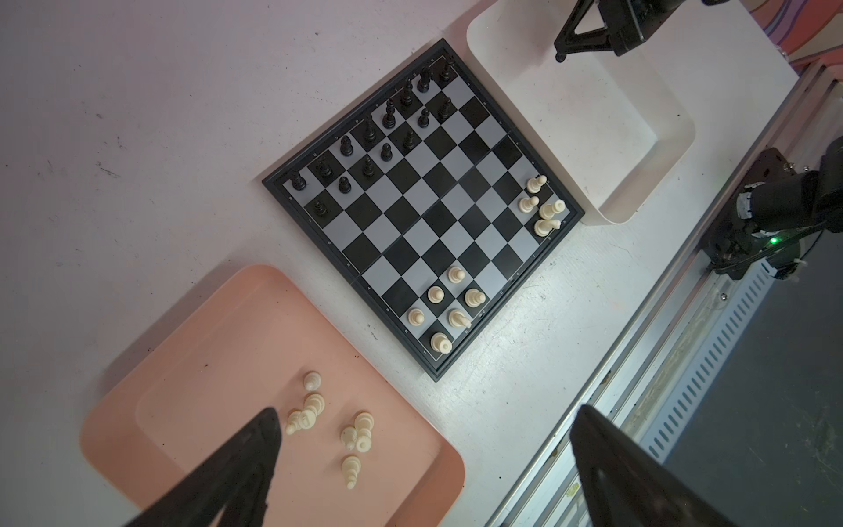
**gripper pushed 0.1 m where it points... still short of the board at pixel x=424, y=210?**
yep

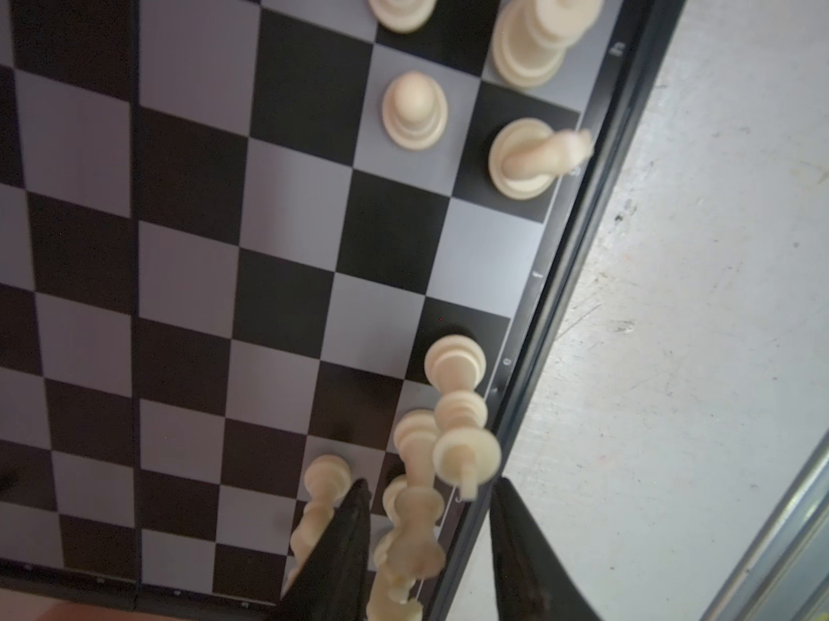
**gripper pushed 0.02 m where it points... still short of the board at pixel x=185, y=268?**
yep

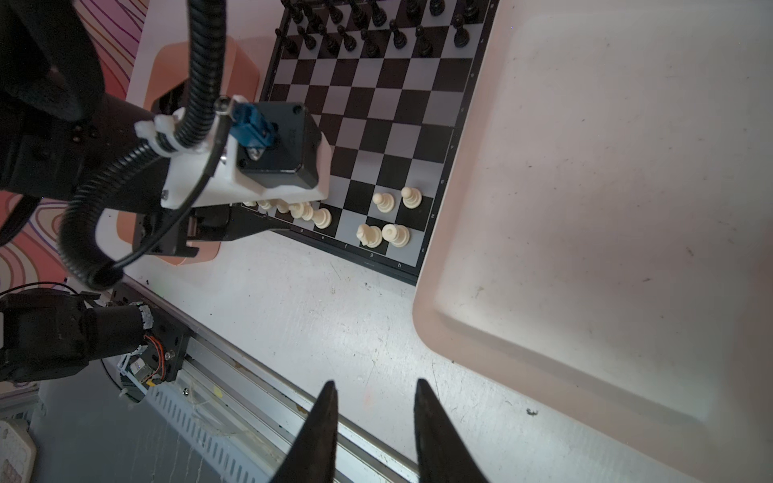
**gripper pushed 0.3 m where it points... still short of the metal rail at pixel x=250, y=376?**
nope

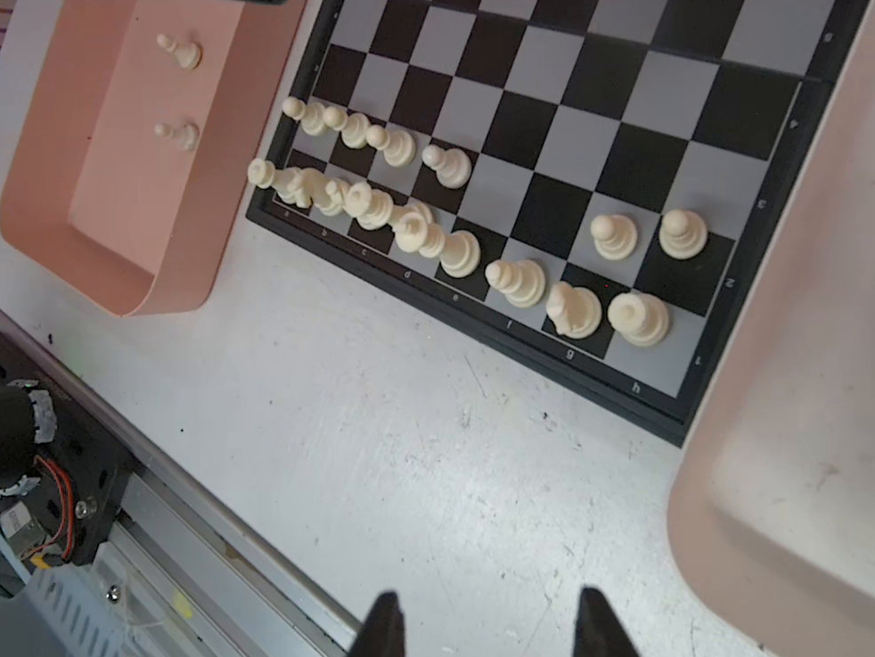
**gripper pushed 0.56 m where it points... still short of the pawn at pixel x=181, y=53?**
nope

